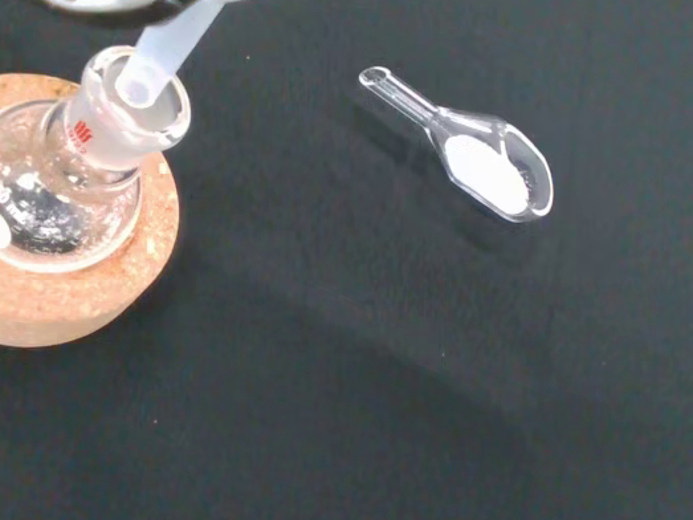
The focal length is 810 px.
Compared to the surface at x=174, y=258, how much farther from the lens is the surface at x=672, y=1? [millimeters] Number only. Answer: 234
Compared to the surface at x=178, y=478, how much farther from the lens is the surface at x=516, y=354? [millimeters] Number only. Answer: 92
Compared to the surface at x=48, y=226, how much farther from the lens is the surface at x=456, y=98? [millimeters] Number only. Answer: 158
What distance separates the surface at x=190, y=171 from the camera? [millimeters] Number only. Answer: 299
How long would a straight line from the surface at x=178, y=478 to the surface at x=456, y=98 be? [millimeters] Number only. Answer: 220
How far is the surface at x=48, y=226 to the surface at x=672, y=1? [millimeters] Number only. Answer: 441
